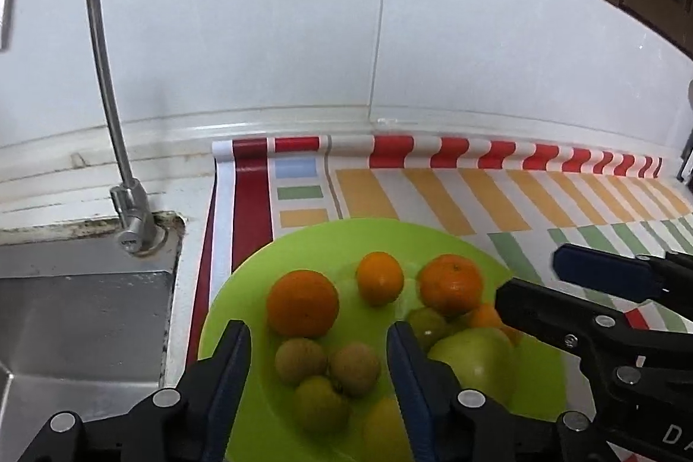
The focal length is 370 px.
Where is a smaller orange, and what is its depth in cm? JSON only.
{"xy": [379, 278], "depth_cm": 22.0}
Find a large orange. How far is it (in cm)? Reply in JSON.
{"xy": [302, 302], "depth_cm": 19.1}
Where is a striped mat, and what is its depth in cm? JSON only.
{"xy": [441, 195], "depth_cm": 34.1}
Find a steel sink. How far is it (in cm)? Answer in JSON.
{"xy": [25, 338], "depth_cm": 21.6}
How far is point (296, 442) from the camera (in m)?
0.155
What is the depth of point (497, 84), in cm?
34.5
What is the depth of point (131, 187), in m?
0.260
